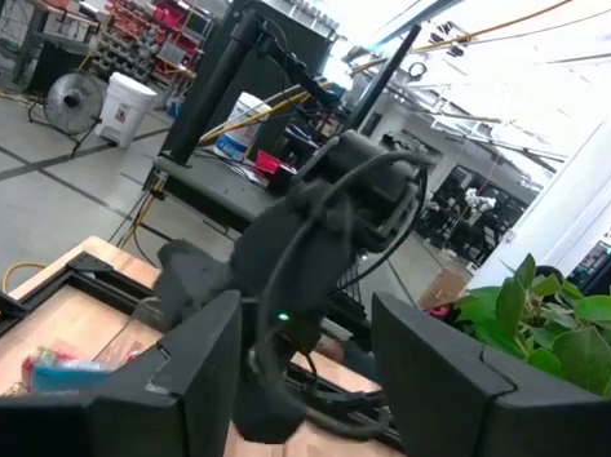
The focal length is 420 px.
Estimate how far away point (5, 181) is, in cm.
250.5
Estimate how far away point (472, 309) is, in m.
0.341
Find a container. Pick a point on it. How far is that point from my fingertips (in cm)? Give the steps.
Where the fingertips would meet: pixel (307, 309), depth ≈ 11.0 cm
Container: pixel (131, 97), depth ≈ 358.7 cm
Forward = object depth - fingertip depth = 358.7 - 11.0 = 347.7 cm
Right of the fingertips ≈ -119.1 cm
Down from the fingertips ≈ -121.6 cm
Straight-line distance = √(forward² + right² + down²) = √(347.7² + (-119.1)² + (-121.6)²) = 387.1 cm
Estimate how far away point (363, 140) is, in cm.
32.0
